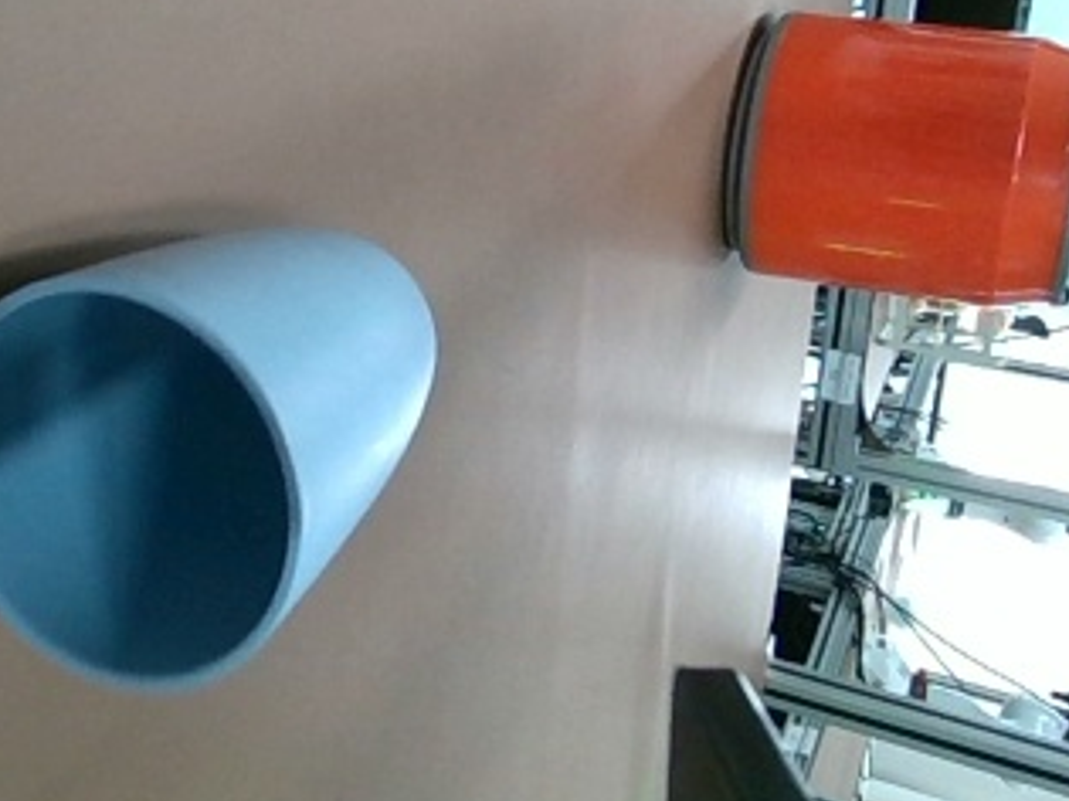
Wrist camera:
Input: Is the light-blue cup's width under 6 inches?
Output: Yes.
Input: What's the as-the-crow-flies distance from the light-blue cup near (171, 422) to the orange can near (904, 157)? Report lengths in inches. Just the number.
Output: 23.7
